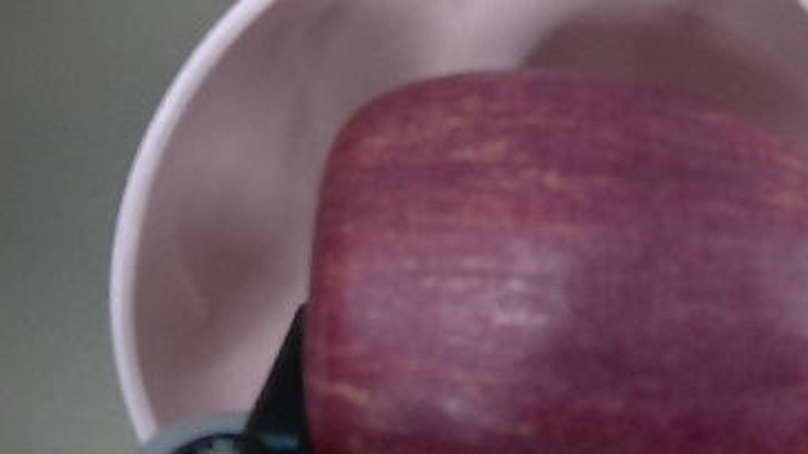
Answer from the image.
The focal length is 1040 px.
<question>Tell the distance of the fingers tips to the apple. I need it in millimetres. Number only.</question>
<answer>43</answer>
